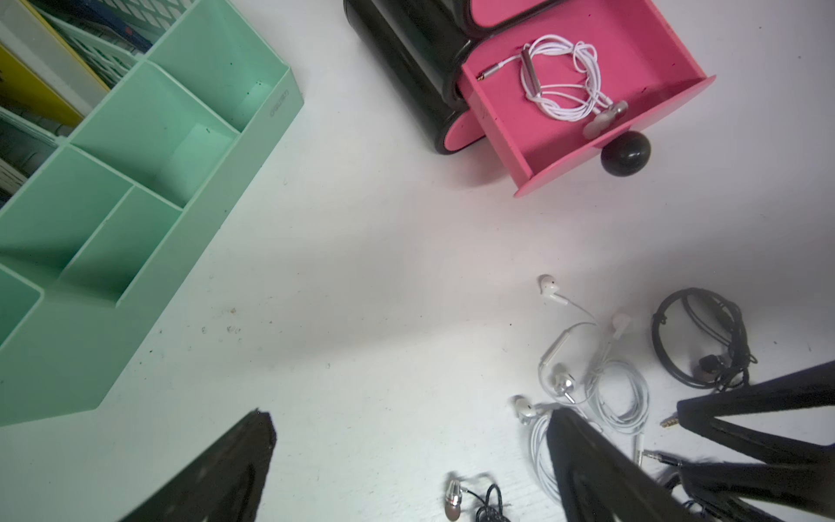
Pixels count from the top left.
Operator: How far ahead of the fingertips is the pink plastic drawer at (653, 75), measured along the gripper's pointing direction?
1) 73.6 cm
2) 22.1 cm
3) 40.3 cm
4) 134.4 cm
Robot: 2)
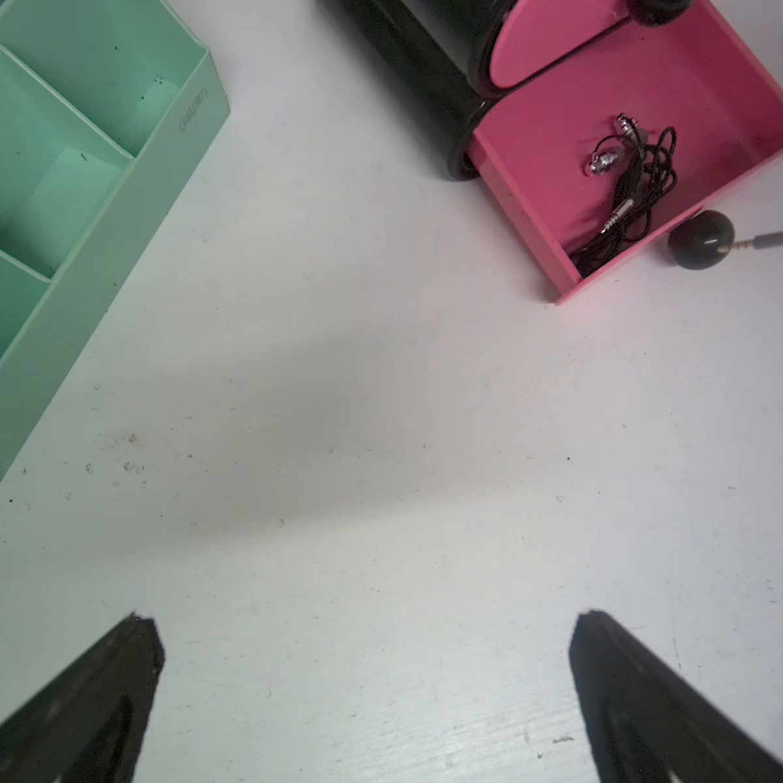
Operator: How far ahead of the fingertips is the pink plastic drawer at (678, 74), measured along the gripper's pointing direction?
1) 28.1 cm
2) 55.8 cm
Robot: 1)
